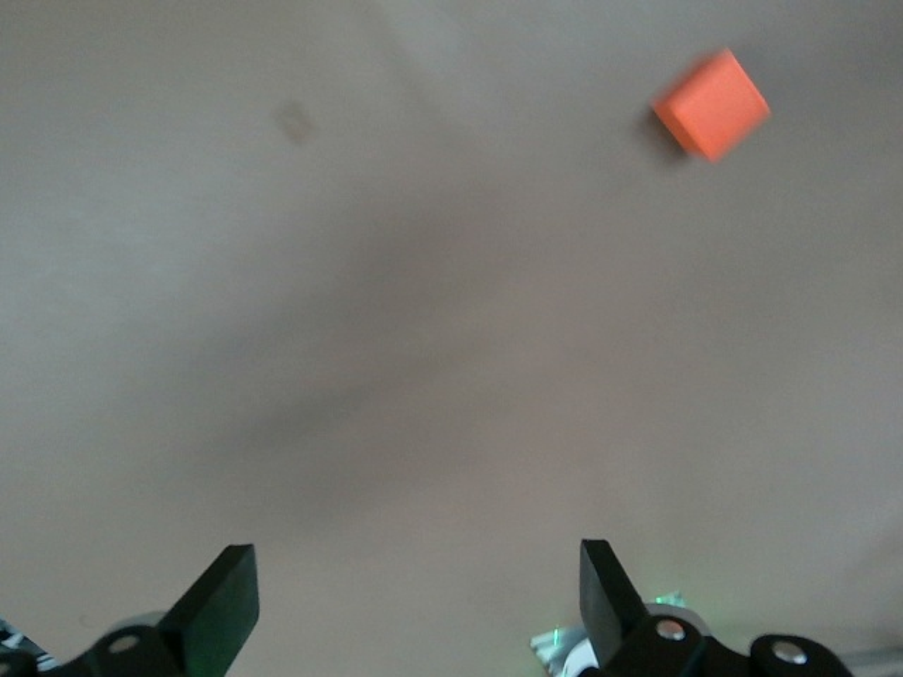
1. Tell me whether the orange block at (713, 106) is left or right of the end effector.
right
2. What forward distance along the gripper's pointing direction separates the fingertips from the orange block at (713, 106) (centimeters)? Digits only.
22.6
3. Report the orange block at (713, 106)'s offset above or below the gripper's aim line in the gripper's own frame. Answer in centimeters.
up: 20.6
